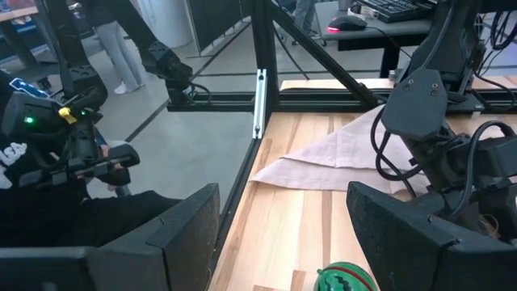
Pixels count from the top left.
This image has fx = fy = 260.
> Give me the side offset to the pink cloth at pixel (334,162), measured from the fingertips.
0.120m to the right
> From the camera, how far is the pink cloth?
0.454m
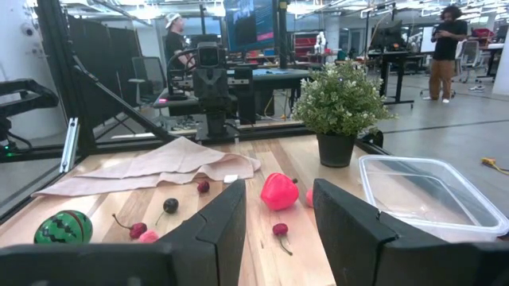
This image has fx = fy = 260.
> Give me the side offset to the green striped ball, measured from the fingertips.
0.247m to the left
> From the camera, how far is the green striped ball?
0.320m
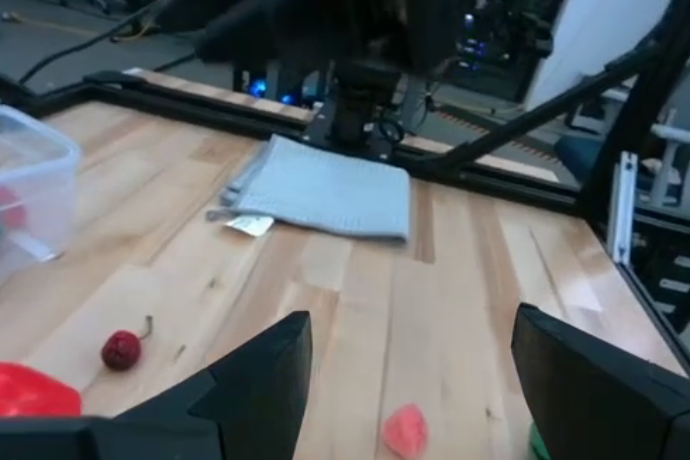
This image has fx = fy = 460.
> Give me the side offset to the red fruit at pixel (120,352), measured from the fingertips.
0.163m to the left
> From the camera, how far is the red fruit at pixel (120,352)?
0.279m
